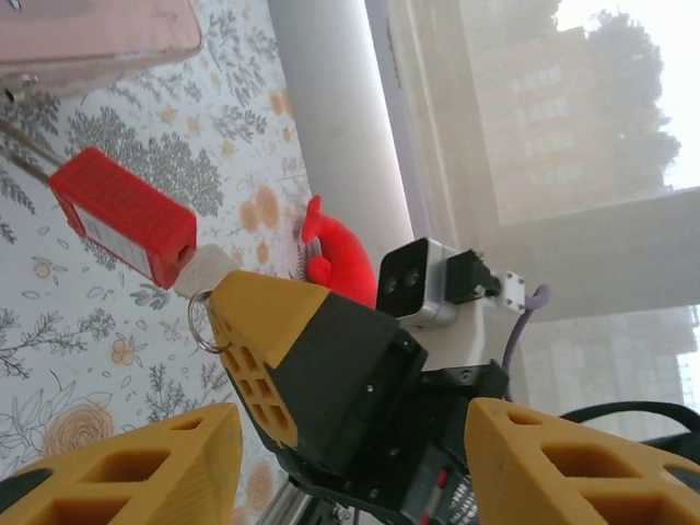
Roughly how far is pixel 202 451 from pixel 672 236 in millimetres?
713

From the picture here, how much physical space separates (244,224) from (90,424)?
21.9 centimetres

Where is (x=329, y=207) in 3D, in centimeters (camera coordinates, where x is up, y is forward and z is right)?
(8.4, 65.6, -2.3)

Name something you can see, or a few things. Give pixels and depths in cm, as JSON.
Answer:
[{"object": "padlock", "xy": [121, 216], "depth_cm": 15.0}, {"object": "key", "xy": [202, 269], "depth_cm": 16.2}]

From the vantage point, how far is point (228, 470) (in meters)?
0.085

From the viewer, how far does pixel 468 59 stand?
0.584 m

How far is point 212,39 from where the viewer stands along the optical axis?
0.407m

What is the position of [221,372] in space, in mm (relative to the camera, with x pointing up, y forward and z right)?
(-88, 343, -99)

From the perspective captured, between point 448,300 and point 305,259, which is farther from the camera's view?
point 305,259

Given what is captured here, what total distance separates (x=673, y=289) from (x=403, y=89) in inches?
18.98

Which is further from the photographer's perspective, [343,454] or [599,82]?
[599,82]

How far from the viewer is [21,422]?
0.665 ft

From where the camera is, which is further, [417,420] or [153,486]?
[417,420]

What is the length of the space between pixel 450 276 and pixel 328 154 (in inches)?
18.47

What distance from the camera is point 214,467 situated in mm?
78

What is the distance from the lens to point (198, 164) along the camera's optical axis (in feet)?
1.176

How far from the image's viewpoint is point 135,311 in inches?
10.77

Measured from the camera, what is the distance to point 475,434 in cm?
8.8
